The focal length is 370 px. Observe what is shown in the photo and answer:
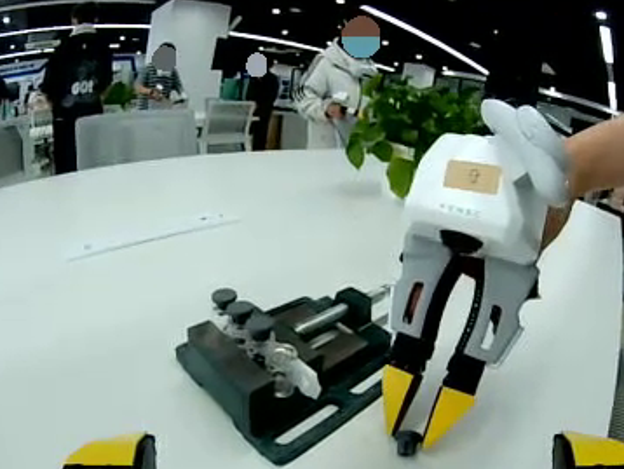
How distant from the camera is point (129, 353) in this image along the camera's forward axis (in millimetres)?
279

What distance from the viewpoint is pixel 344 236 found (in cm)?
59.1

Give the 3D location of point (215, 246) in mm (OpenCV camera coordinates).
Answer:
(-136, 15, 505)

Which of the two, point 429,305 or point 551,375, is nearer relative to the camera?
point 429,305

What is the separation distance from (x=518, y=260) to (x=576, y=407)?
8.07 inches

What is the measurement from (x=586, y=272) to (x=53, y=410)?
821 millimetres

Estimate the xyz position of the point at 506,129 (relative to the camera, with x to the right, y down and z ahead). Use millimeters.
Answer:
(90, -52, 152)

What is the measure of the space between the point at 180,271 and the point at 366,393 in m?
0.28

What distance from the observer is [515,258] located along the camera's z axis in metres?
0.17

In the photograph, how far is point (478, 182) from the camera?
0.509 ft

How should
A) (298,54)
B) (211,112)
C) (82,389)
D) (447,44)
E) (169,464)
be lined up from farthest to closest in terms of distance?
(298,54) > (447,44) > (211,112) > (82,389) > (169,464)

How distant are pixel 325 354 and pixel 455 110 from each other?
25.32 inches

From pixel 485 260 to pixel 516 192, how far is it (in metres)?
0.07

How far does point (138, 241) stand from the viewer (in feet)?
1.62

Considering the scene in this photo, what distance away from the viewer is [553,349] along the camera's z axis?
0.33 meters

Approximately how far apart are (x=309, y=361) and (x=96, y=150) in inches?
44.40

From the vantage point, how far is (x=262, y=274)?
438 millimetres

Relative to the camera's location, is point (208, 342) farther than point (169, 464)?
Yes

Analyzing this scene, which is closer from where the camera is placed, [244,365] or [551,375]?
[244,365]

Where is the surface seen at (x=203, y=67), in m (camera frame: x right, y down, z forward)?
(-1.564, -2.387, 4.692)

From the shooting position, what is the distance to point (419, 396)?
0.865ft

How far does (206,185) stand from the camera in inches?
31.55

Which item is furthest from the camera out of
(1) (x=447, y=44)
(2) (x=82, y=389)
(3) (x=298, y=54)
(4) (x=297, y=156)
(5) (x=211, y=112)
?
(3) (x=298, y=54)
